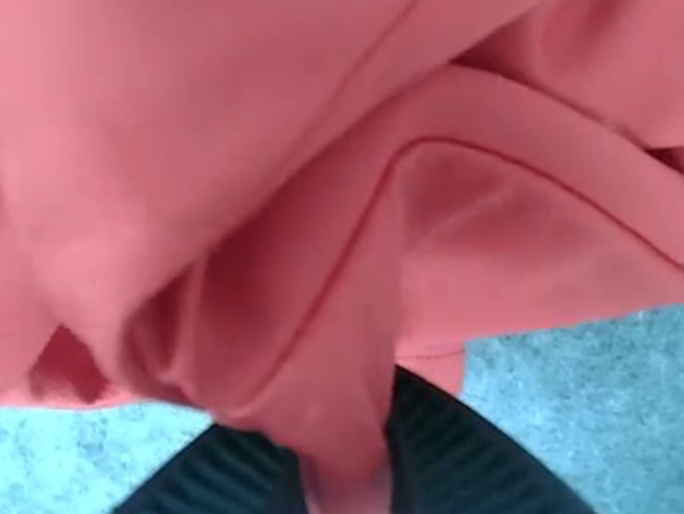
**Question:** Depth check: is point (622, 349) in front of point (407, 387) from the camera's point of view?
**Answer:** No.

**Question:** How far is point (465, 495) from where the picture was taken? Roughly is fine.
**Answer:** 94 mm.

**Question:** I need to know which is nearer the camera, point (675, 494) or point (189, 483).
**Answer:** Point (189, 483).

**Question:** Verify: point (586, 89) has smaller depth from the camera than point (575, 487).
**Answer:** Yes.

